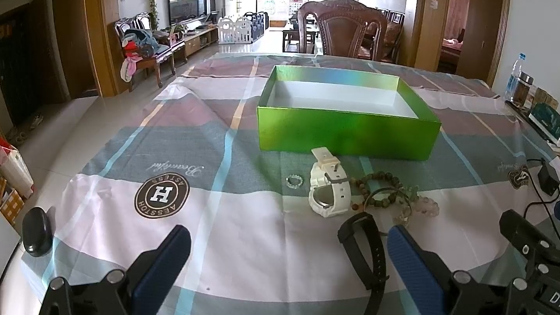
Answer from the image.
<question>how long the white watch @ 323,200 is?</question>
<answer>7.0 cm</answer>
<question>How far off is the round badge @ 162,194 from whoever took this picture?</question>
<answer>27.9 cm</answer>
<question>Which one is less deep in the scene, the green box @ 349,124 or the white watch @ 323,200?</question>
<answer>The white watch</answer>
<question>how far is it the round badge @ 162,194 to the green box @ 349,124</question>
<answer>26.5 cm</answer>
